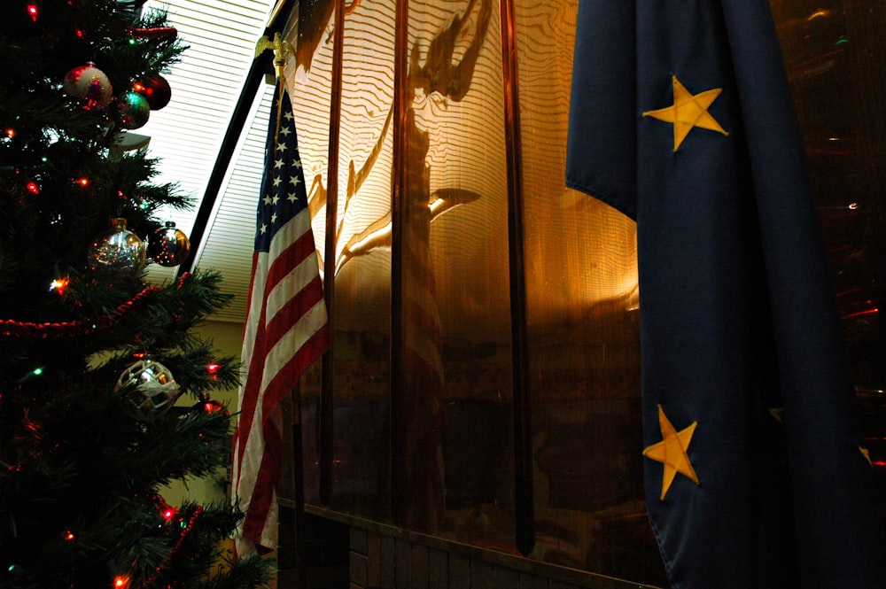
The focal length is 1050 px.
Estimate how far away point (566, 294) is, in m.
2.279
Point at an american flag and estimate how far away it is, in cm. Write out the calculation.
Position in the image: (275, 329)
Opposite edges: (257, 552), (282, 84)
Apparent span = sqrt((282 - 257)^2 + (552 - 84)^2) = 469 px
Real span ≈ 132.3 cm
Depth = focal length * real span / apparent span = 1050 * 132.3 / 469 = 296.2 cm
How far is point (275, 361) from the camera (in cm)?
290.1
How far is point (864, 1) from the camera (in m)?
1.810
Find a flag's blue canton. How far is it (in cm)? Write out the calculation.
Position in the image: (280, 177)
Opposite edges: (268, 250), (287, 92)
Apparent span = sqrt((287 - 268)^2 + (250 - 92)^2) = 159 px
Real span ≈ 48.0 cm
Depth = focal length * real span / apparent span = 1050 * 48.0 / 159 = 317.0 cm
